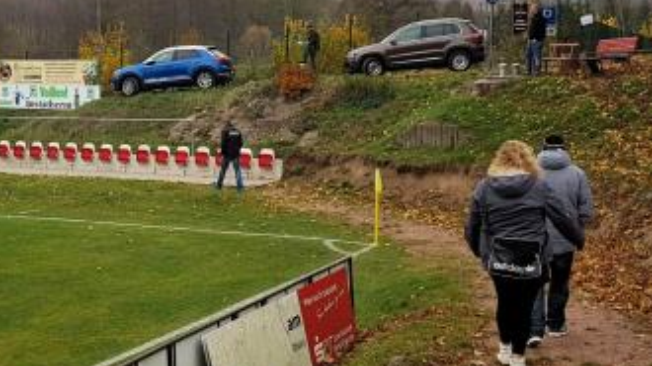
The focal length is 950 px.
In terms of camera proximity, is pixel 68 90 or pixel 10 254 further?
pixel 68 90

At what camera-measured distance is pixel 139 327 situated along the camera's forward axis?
11268mm

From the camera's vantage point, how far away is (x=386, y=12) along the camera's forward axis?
6828cm

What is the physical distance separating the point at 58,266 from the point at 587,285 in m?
8.13

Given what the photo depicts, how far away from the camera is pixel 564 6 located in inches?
1221

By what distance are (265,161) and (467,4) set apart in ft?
184

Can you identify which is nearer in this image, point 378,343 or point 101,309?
point 378,343

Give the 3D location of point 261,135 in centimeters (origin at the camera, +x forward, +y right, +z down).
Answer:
(2788, -190, -140)

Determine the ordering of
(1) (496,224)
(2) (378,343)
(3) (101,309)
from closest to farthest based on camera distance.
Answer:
(1) (496,224) → (2) (378,343) → (3) (101,309)

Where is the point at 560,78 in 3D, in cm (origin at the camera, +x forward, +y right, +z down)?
(2413, 583, -262)

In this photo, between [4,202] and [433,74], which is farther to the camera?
[433,74]

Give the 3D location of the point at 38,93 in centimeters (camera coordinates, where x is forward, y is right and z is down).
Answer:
(3734, -1152, -356)

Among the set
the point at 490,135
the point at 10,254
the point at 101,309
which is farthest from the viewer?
the point at 490,135

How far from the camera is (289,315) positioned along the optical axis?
29.5 ft

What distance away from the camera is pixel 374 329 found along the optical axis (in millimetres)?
10783

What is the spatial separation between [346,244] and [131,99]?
1834cm

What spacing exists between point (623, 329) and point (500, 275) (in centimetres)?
300

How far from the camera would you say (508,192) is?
7388 millimetres

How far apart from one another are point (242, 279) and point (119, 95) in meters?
22.3

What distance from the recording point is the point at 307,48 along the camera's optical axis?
3473cm

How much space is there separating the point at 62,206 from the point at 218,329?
51.3 ft

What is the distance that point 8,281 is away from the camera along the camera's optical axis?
14.0 metres

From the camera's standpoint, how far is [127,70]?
112 feet
